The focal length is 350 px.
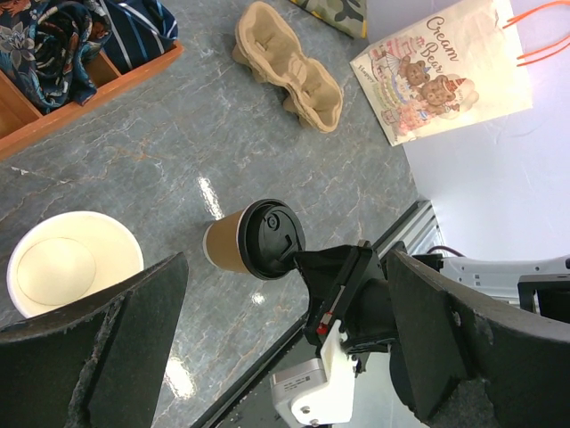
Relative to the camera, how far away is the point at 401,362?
19.2 cm

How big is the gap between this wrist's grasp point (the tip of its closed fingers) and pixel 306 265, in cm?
21.0

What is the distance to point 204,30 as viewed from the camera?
0.474 meters

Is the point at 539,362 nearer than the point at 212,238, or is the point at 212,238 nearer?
the point at 539,362

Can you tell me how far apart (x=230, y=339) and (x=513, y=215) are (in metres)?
0.716

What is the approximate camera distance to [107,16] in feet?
1.009

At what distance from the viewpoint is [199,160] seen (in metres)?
0.443

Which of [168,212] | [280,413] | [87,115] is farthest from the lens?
[168,212]

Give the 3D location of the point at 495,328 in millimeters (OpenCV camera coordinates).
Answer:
(43, 23, 72)

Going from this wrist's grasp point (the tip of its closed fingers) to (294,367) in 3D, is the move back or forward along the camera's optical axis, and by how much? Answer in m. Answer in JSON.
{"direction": "forward", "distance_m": 0.100}

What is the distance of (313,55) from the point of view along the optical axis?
25.20 inches

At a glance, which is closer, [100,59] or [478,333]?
[478,333]

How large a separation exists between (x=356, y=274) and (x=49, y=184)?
29.5 centimetres

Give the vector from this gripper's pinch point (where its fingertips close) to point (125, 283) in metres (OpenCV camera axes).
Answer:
(-0.049, 0.002, -0.042)

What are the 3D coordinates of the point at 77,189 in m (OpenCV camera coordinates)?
(-0.210, -0.025, 0.341)

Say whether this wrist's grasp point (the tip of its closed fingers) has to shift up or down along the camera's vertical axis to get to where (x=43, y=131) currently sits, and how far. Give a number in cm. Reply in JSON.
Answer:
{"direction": "up", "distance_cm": 9.3}

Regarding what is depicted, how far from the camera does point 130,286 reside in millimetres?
103

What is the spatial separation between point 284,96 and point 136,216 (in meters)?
0.315

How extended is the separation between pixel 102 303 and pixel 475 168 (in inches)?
34.37

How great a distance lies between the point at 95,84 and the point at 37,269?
18.6 centimetres

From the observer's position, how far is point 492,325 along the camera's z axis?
0.074 m

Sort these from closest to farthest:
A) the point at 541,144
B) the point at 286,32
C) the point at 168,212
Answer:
the point at 168,212
the point at 286,32
the point at 541,144

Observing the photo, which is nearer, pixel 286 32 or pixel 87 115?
pixel 87 115

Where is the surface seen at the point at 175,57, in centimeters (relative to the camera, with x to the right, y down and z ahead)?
(-13.0, -17.7, 39.0)

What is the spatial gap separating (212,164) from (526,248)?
0.771 metres

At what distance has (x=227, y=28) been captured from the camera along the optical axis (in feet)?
1.651

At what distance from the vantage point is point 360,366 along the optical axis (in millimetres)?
296
